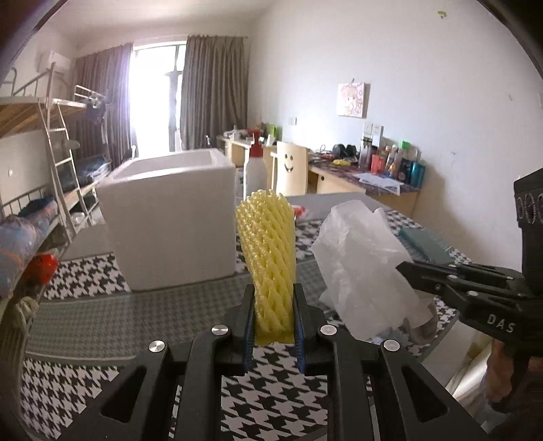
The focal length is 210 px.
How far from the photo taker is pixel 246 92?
3098 mm

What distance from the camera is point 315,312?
9.6 cm

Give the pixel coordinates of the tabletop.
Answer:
(102, 326)

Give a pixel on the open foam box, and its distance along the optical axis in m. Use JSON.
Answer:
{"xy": [170, 217], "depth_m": 0.223}

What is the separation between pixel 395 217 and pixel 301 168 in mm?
723

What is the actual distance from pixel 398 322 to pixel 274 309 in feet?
0.335

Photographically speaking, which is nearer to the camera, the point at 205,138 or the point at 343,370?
the point at 343,370

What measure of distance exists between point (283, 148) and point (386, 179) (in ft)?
2.197

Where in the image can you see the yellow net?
(268, 258)

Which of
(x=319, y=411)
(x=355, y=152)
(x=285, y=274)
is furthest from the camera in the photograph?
(x=355, y=152)

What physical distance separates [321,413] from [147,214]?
277 mm

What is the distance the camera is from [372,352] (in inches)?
2.75

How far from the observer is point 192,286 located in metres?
0.278

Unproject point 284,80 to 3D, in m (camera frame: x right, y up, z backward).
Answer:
(0.137, 1.928, -2.061)

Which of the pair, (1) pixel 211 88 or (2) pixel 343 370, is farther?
(1) pixel 211 88

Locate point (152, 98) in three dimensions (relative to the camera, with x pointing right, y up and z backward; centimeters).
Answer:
(-207.5, 238.7, -257.6)

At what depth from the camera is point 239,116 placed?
3277mm

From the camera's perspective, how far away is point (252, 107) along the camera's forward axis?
304.6 centimetres

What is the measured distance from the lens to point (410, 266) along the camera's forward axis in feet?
0.436

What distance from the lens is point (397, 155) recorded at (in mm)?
1059
